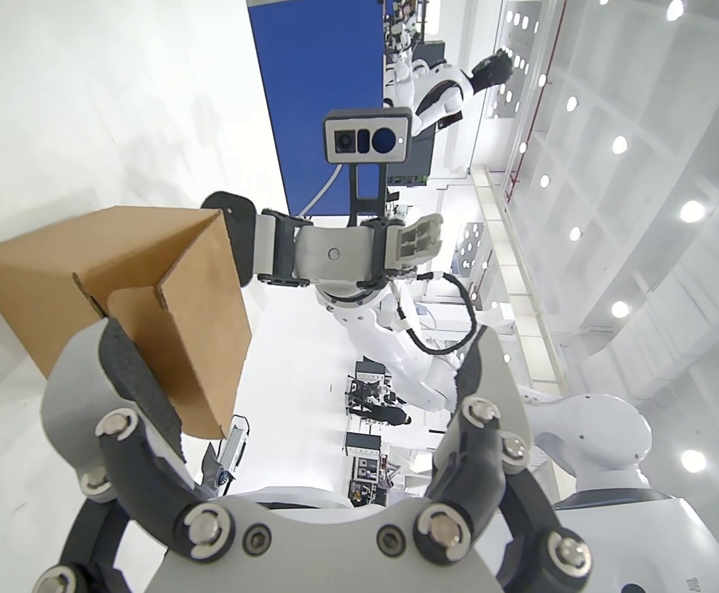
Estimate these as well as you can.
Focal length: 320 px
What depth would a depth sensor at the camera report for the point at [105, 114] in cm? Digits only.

18.0

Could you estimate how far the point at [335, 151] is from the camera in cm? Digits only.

25.5

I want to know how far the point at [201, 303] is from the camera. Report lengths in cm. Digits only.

12.9

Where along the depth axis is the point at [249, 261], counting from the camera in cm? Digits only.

19.9

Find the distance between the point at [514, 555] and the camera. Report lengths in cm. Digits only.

6.5

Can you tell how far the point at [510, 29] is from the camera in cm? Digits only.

617.7

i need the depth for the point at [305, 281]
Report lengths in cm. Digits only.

22.8

